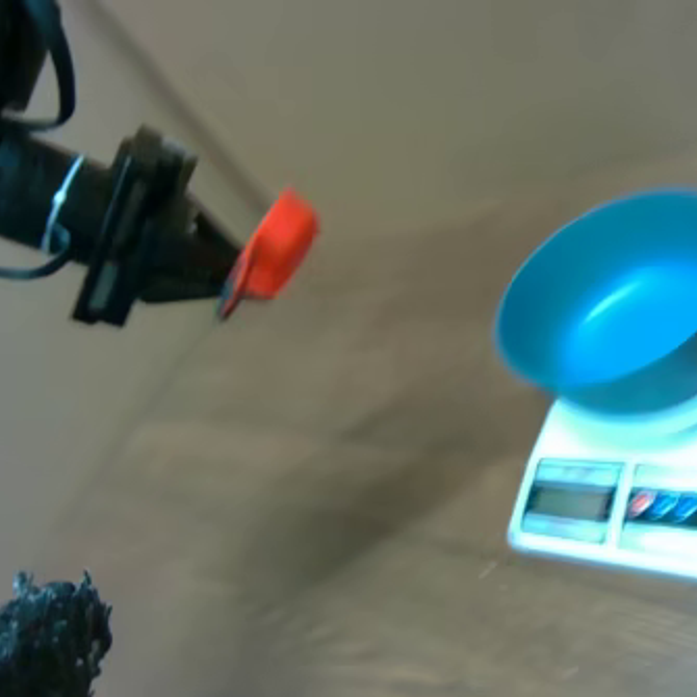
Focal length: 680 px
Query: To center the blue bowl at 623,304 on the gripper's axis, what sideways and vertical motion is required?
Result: right: 0.133 m and down: 0.092 m
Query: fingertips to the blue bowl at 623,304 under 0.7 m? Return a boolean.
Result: true
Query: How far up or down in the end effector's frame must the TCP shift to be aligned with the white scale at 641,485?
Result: down: 0.168 m
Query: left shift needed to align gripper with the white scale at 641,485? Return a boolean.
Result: false
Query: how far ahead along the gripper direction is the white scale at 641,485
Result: 0.282 m
